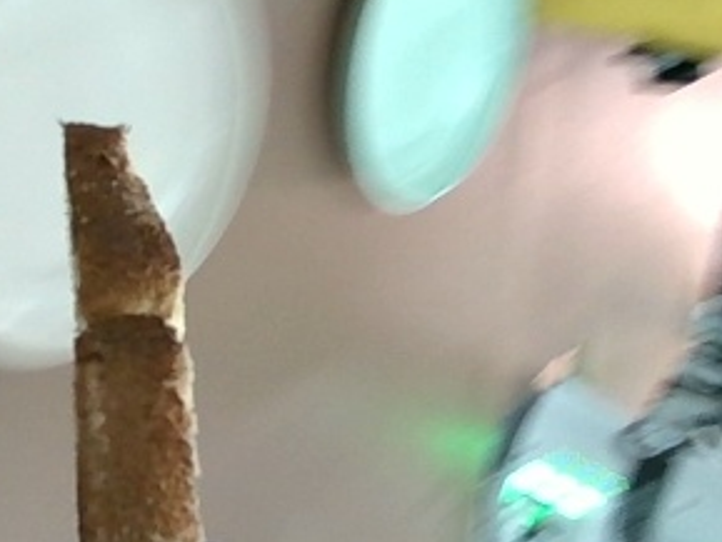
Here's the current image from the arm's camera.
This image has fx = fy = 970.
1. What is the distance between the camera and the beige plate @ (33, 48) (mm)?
Approx. 376 millimetres
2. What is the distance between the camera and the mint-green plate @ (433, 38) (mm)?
Approx. 653 millimetres
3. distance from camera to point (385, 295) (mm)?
Approx. 718 millimetres
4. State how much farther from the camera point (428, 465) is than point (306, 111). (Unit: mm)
Approx. 325 millimetres
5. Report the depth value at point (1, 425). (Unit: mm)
Approx. 432 millimetres
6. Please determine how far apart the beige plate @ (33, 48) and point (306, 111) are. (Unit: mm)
Approx. 213 millimetres
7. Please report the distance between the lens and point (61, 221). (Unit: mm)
Approx. 412 millimetres
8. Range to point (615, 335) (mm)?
Approx. 1296 millimetres
